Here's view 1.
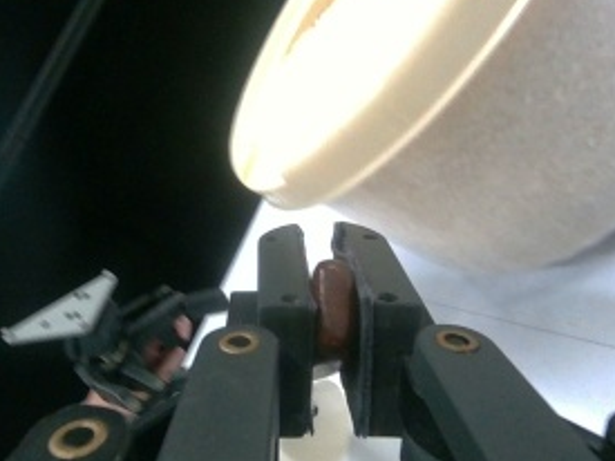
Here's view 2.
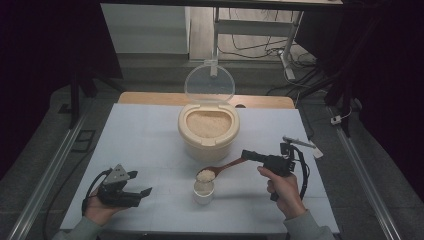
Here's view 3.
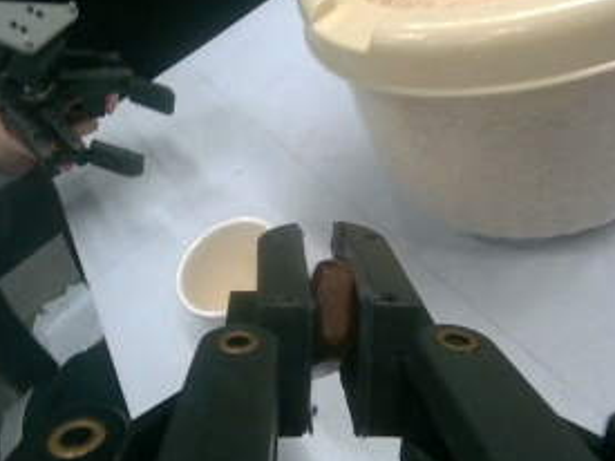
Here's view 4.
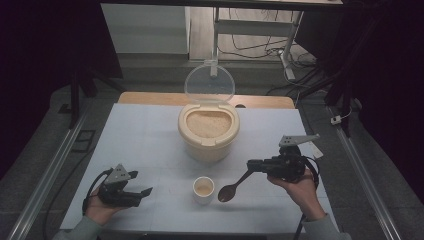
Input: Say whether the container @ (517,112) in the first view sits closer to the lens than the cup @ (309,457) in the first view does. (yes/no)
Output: Yes
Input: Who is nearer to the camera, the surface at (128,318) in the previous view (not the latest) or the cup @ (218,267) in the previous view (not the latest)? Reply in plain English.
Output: The cup @ (218,267) in the previous view (not the latest), it seems.
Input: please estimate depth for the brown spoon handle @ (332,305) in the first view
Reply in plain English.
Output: It's 9.0 centimeters away.
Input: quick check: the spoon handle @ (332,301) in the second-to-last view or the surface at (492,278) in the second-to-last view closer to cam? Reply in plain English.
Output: Pretty sure it's the spoon handle @ (332,301) in the second-to-last view.
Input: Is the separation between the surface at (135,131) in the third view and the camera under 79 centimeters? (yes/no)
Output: Yes
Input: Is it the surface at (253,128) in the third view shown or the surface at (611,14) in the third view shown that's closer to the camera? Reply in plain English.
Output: The surface at (611,14) in the third view shown, it seems.
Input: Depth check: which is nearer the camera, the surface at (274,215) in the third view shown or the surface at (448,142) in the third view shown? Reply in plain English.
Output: Should be the surface at (448,142) in the third view shown.
